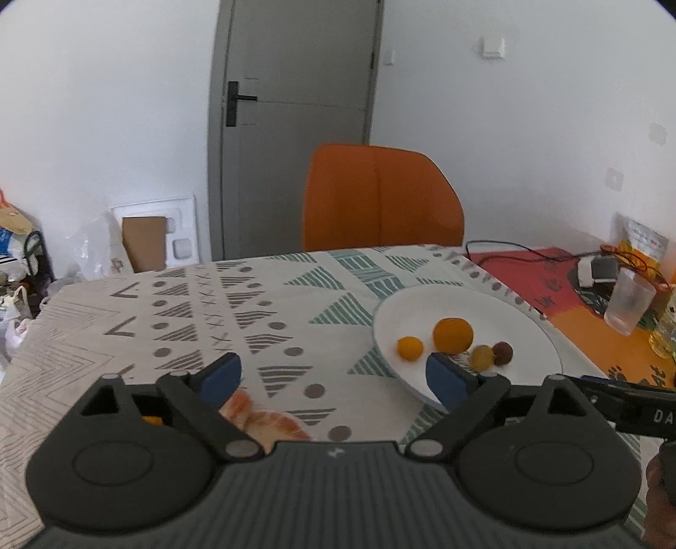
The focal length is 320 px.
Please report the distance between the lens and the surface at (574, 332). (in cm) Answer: Maybe 38.4 cm.
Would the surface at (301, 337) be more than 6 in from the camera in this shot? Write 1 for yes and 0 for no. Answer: 1
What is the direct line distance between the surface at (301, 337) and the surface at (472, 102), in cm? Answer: That's roughly 112.5 cm.
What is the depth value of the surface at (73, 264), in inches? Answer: Its depth is about 47.3 in.
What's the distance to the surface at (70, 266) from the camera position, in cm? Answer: Depth: 121.3 cm.
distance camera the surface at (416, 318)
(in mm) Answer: Roughly 342 mm from the viewpoint.
